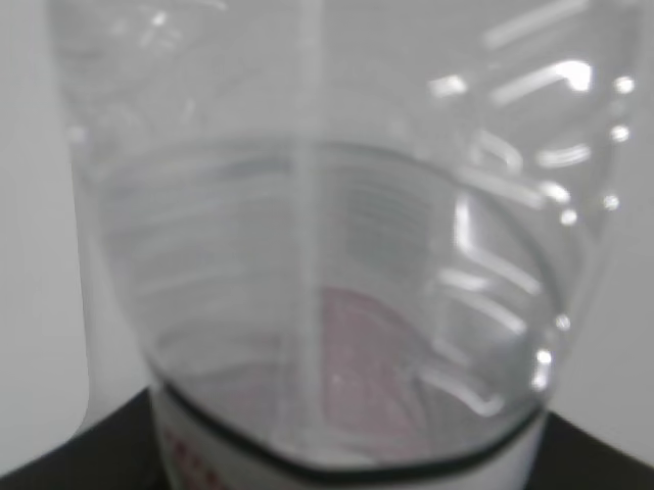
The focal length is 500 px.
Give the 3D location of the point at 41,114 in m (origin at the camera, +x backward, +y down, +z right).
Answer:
(-0.404, -0.089, -0.230)

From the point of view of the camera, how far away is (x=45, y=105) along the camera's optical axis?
0.410 meters

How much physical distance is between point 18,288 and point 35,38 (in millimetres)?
193

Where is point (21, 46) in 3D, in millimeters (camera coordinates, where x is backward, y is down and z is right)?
(-375, -134, -228)

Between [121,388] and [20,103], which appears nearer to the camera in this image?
[20,103]

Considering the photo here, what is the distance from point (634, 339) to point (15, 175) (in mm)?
468

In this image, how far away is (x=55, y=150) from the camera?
16.87 inches

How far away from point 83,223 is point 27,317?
0.118 metres

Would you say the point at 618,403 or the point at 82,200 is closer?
the point at 618,403

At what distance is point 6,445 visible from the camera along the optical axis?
0.360 metres

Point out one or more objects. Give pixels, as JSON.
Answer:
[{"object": "bottle", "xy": [327, 256]}]

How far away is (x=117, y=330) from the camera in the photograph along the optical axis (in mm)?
508

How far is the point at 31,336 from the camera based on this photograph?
39.4cm

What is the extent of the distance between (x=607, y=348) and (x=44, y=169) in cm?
46.0

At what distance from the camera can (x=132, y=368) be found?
51.6 cm

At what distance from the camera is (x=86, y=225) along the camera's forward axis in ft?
1.584

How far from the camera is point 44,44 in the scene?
40.1 centimetres
